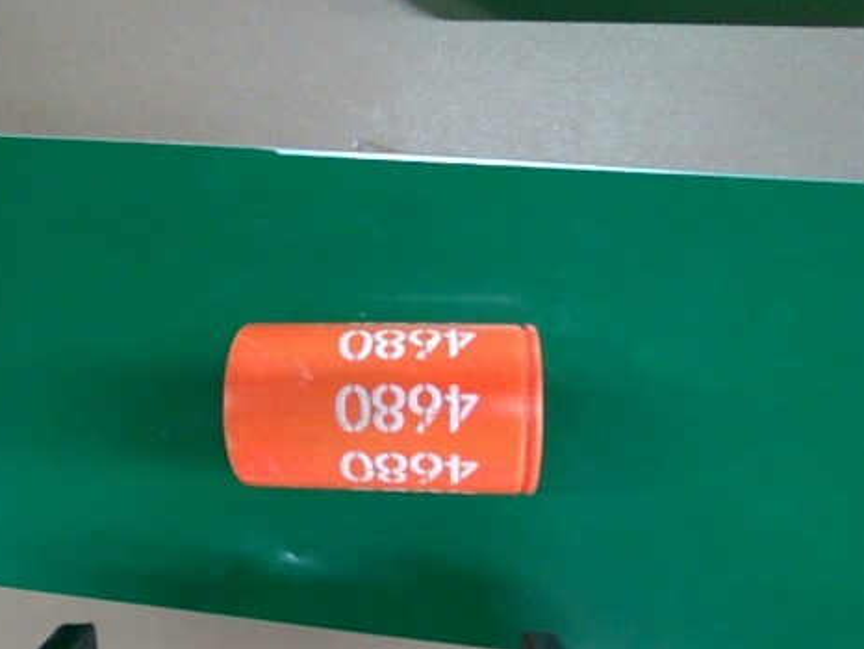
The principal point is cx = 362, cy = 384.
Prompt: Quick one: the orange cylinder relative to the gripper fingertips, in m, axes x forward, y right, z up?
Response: (0.005, 0.026, 0.054)

